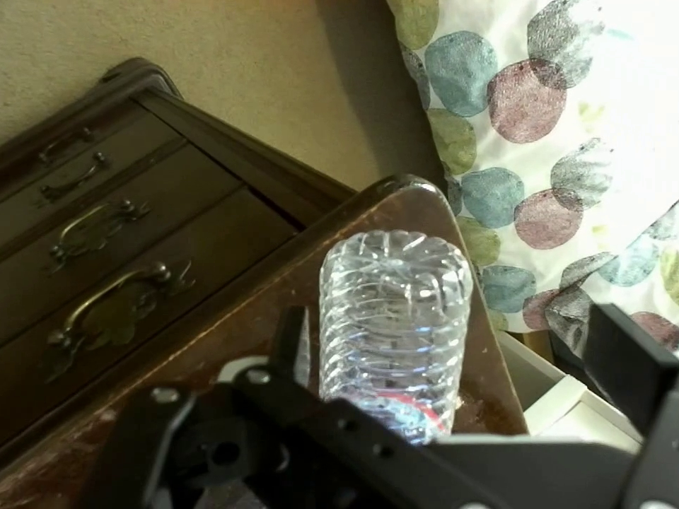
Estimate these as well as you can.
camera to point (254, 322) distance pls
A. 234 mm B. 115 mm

A. 234 mm

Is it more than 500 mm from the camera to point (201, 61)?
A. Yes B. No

A. Yes

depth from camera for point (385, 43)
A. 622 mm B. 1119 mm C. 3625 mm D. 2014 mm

B. 1119 mm

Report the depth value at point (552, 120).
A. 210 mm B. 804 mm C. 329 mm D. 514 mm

B. 804 mm

